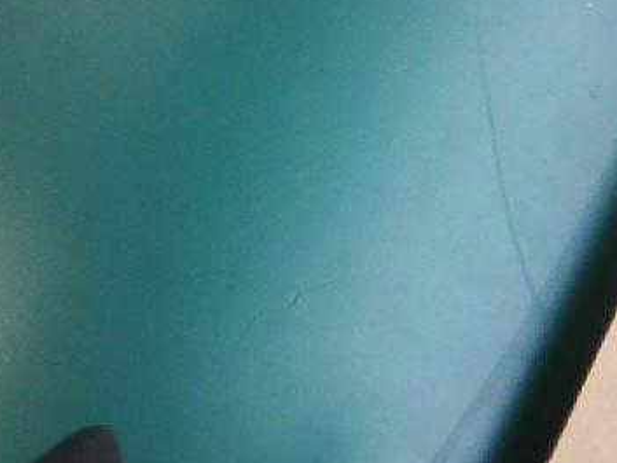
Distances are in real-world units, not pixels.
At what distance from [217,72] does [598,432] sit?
0.16 metres

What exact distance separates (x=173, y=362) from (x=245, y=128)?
0.238ft

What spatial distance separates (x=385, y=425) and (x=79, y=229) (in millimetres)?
104

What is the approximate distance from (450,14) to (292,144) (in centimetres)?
7.0

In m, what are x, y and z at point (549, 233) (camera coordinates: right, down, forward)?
(0.077, 0.000, 0.272)

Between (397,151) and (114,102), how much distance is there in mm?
85

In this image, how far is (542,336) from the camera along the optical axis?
0.26 m

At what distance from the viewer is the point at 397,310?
0.26m

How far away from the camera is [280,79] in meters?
0.27

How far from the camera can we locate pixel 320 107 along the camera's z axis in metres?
0.27

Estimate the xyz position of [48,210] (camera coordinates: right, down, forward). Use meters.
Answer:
(-0.072, -0.006, 0.251)

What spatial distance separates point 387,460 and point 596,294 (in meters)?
0.09

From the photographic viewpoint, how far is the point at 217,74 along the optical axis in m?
0.27

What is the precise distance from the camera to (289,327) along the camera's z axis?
0.25m

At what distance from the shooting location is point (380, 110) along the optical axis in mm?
272

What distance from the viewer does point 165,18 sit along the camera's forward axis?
26.8cm

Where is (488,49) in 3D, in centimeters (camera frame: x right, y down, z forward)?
(5.9, -6.0, 28.2)

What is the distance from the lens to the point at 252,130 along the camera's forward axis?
10.43 inches
